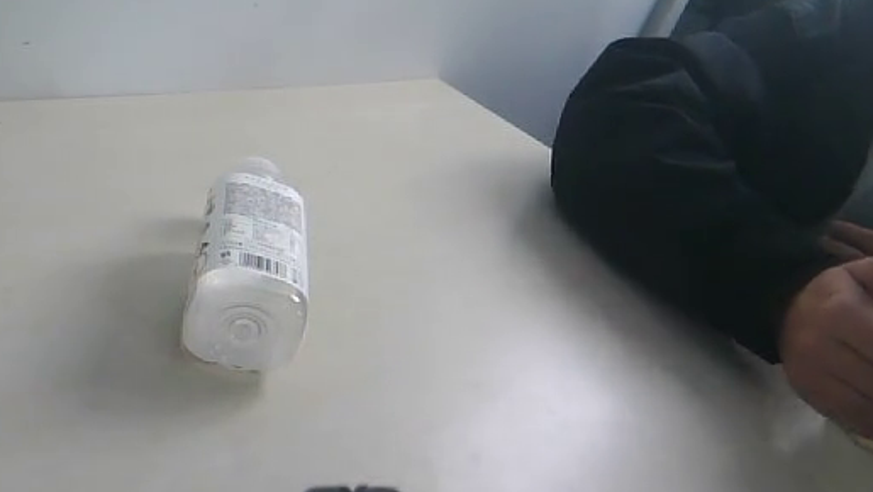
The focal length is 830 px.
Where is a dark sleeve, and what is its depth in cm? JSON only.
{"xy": [711, 148], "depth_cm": 62.8}
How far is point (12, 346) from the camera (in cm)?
41.6
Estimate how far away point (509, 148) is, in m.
0.901
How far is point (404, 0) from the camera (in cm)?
86.0
